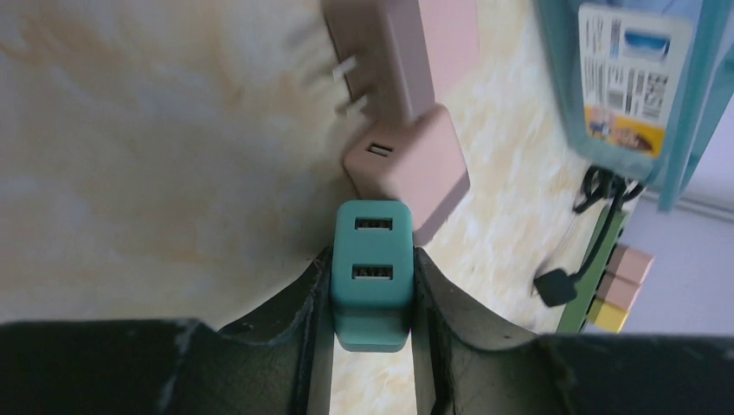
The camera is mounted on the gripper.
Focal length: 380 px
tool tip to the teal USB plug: 3.8 cm
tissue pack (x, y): not in view
